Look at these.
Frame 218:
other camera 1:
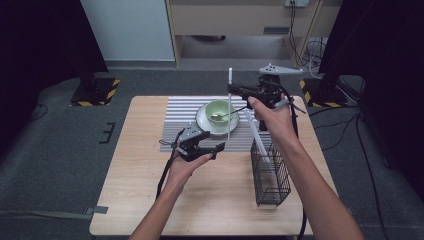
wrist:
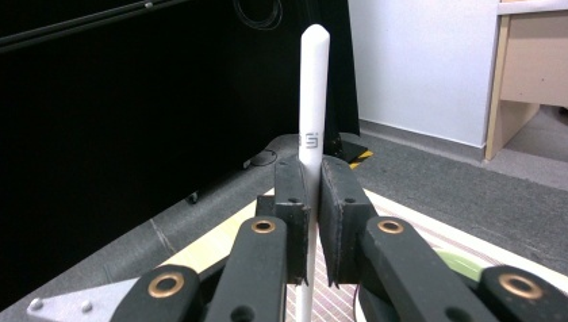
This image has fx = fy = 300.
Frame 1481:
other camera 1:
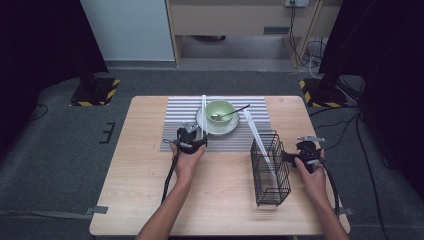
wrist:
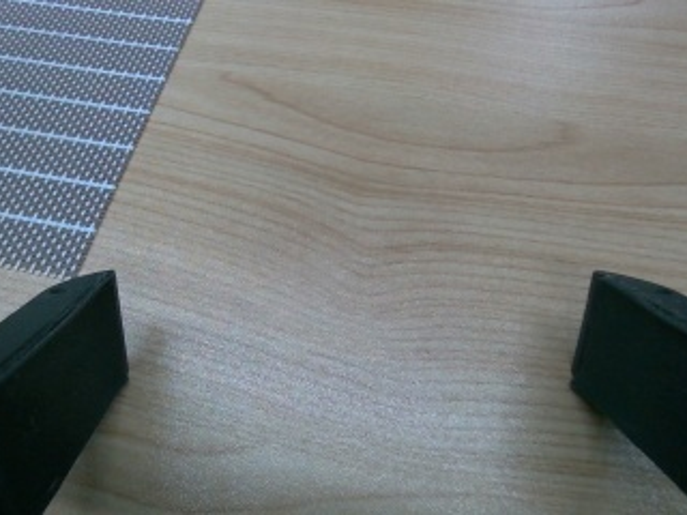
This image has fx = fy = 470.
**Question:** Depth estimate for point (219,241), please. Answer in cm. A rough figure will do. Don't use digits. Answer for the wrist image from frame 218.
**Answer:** Fifty-seven centimetres.

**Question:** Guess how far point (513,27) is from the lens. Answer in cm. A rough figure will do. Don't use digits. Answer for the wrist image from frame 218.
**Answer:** One hundred ten centimetres.

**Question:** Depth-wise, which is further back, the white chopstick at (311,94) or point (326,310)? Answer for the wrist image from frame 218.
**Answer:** Point (326,310).

